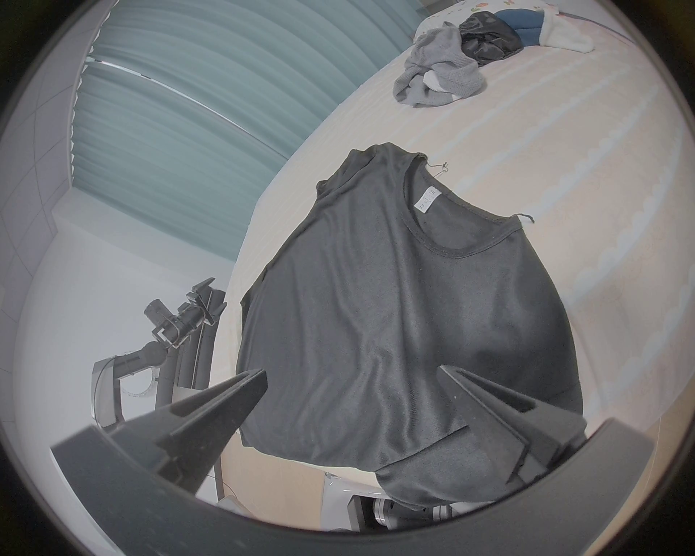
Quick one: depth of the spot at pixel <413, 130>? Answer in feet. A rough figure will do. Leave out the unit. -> 1
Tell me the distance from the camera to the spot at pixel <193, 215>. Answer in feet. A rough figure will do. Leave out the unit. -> 5
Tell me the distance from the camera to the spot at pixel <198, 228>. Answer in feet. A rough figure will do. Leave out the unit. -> 6
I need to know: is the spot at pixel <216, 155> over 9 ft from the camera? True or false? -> False.
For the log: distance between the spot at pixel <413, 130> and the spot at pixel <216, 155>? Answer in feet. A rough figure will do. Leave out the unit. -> 6
